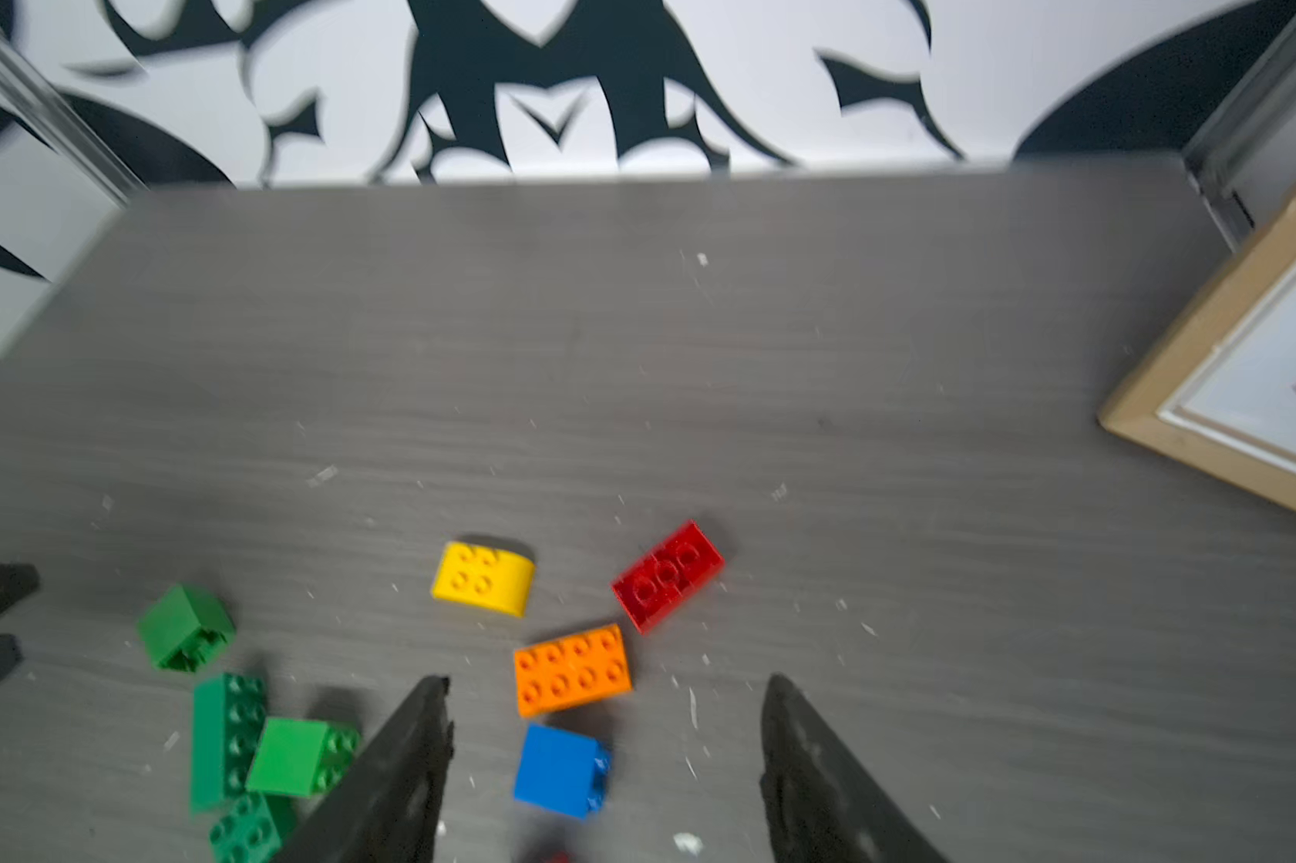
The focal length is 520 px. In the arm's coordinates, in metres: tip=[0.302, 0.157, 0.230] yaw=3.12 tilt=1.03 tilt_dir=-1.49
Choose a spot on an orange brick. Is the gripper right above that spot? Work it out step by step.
Orange brick: pixel (571, 671)
Spot straight below the gripper: (683, 736)
Error right in the picture ≈ -0.058 m
Error up in the picture ≈ 0.028 m
Picture right, in the arm's axes = (cos(yaw), sin(yaw)) = (cos(3.12), sin(3.12)) = (-1.000, 0.022)
Picture up, in the arm's axes = (-sin(yaw), cos(yaw)) = (-0.022, -1.000)
Move = error right * picture right + error up * picture up = -0.058 * (-1.000, 0.022) + 0.028 * (-0.022, -1.000) = (0.057, -0.029) m
Target = tip + move = (0.302, 0.157) + (0.057, -0.029) = (0.359, 0.128) m
Length of the move = sqrt(0.057^2 + (-0.029)^2) = 0.064 m
Lined up (within 0.02 m)? 0.064 >= 0.02, so no
